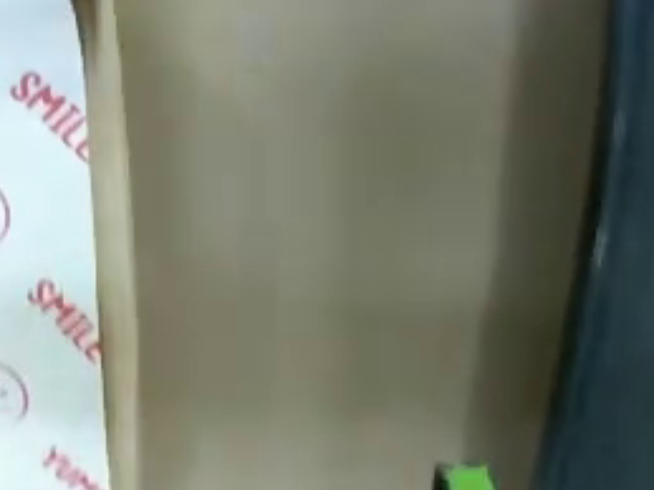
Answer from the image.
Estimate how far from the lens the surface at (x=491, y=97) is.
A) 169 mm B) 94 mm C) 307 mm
A)

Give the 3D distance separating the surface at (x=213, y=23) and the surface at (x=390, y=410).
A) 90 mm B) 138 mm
A)

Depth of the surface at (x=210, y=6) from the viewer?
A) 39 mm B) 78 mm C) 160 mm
C)

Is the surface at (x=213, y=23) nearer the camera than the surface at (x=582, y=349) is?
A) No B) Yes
B)

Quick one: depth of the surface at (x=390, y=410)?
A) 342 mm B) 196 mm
B)

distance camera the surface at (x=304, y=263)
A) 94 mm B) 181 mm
B)

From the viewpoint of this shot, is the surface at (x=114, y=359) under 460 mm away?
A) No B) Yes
B)

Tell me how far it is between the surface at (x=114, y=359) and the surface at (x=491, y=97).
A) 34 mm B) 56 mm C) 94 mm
C)

